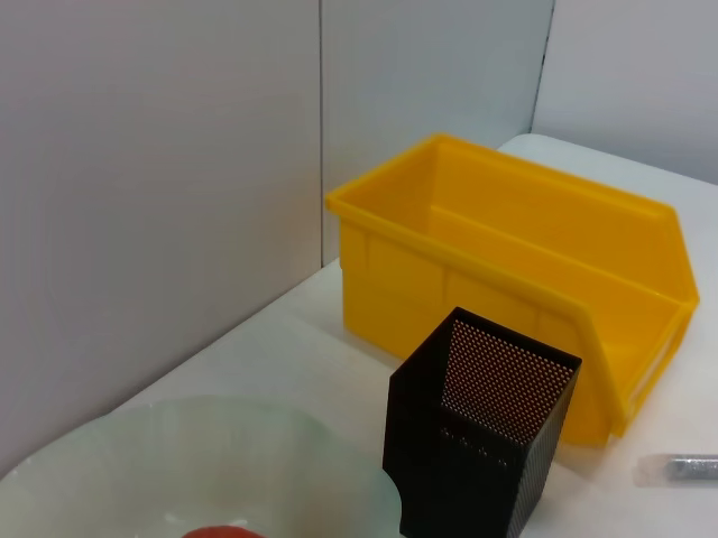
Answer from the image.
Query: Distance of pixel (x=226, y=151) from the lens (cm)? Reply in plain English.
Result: The distance between the lens and pixel (x=226, y=151) is 44.7 cm.
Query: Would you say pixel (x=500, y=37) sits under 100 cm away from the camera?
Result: Yes
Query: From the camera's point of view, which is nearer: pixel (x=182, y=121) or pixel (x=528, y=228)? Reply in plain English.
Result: Checking pixel (x=182, y=121) against pixel (x=528, y=228), the one with less depth is pixel (x=182, y=121).
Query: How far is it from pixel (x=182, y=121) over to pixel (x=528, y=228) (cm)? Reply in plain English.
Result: distance from pixel (x=182, y=121) to pixel (x=528, y=228) is roughly 26.0 cm
